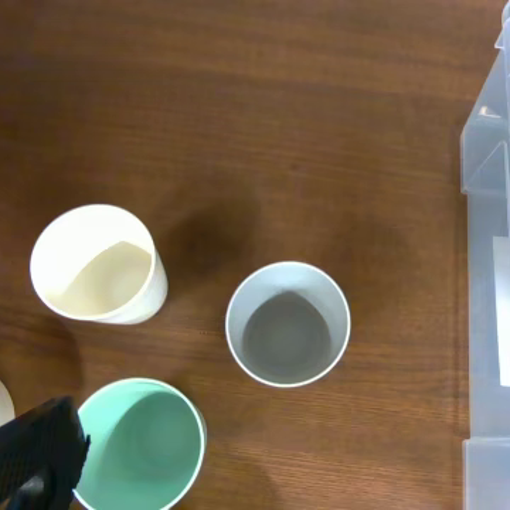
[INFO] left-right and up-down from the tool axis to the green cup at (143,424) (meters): 0.120 to the left and 0.185 down
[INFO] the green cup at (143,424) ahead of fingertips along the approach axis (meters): 0.175
